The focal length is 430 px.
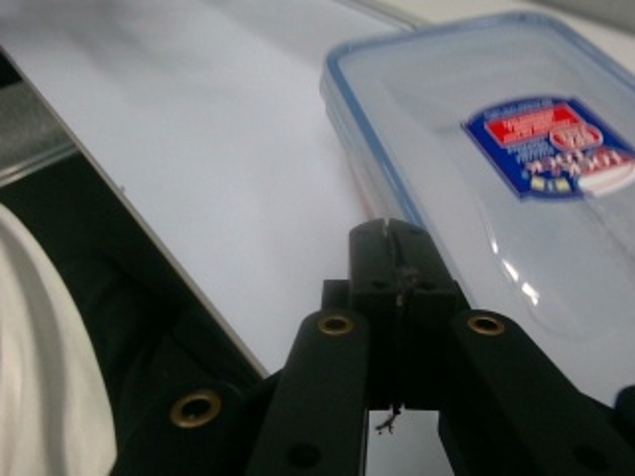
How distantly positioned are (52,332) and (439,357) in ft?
0.719

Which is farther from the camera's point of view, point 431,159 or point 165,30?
point 165,30

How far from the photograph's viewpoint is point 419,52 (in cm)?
20.5

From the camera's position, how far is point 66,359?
0.218 metres

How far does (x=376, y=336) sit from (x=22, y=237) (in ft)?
0.867

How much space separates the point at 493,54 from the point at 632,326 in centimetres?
13.9

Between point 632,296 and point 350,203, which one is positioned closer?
point 632,296

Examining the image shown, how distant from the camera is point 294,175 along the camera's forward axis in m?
0.248

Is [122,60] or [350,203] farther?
[122,60]

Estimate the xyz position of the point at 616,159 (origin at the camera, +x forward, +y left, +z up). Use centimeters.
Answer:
(18.3, -13.3, 3.5)

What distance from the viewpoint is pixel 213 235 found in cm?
22.5

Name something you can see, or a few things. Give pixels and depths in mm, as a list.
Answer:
- white sleeve (2, 326): 222 mm
- box (558, 199): 177 mm

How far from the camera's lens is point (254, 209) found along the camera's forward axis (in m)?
0.234

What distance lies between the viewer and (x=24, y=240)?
263 millimetres

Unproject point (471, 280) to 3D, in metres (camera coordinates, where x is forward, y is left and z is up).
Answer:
(0.167, -0.061, -0.017)

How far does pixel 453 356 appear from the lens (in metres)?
0.069

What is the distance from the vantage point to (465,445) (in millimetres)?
65

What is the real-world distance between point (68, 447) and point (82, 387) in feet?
0.087
